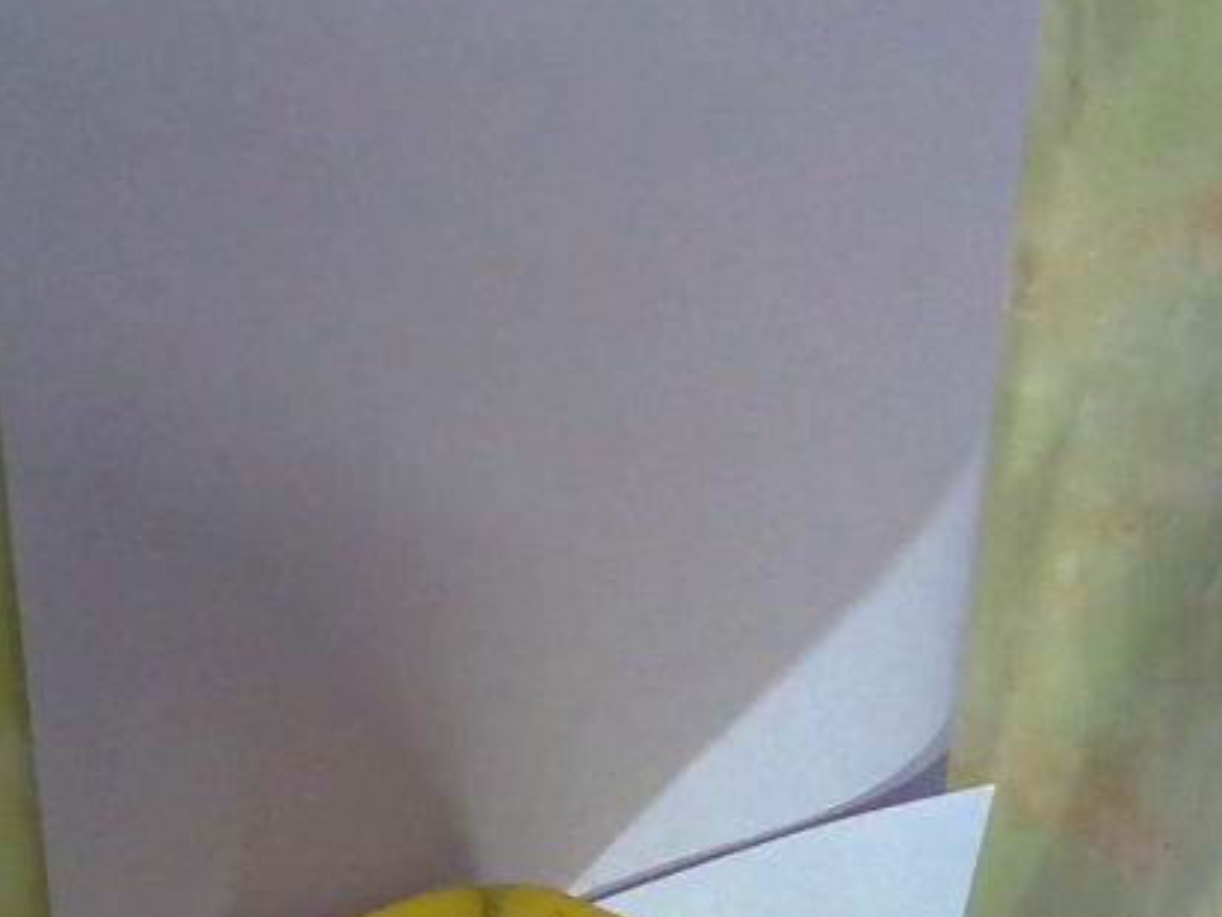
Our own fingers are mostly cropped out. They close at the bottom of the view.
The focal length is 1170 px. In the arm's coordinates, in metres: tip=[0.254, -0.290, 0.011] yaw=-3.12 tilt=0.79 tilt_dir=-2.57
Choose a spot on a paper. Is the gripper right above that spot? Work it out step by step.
Paper: pixel (495, 193)
Where the gripper would land: (485, 873)
Offset right in the picture ~ -0.002 m
Offset up in the picture ~ 0.054 m
Picture right, in the arm's axes = (cos(yaw), sin(yaw)) = (cos(-3.12), sin(-3.12)) = (-1.000, -0.022)
Picture up, in the arm's axes = (-sin(yaw), cos(yaw)) = (0.022, -1.000)
Move = offset right * picture right + offset up * picture up = -0.002 * (-1.000, -0.022) + 0.054 * (0.022, -1.000) = (0.003, -0.054) m
New position = tip + move = (0.254, -0.290) + (0.003, -0.054) = (0.257, -0.344) m
Length of the move = sqrt(0.003**2 + (-0.054)**2) = 0.054 m
Lined up (within 0.02 m)? 0.054 >= 0.02, so no
